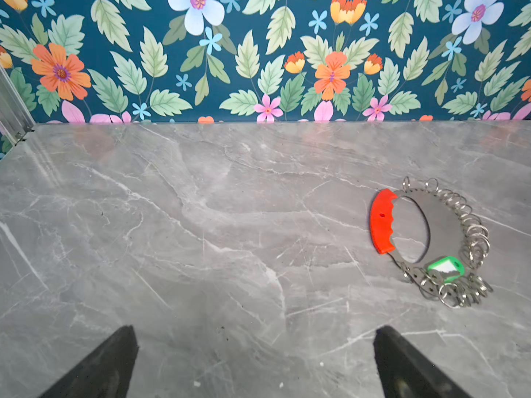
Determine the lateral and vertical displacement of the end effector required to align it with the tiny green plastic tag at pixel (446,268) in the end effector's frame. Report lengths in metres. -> Right 0.223 metres, down 0.104 metres
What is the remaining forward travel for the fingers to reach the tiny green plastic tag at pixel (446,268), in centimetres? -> 15.7 centimetres
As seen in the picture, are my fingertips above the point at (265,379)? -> Yes
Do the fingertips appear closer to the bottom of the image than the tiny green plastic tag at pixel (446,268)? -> Yes
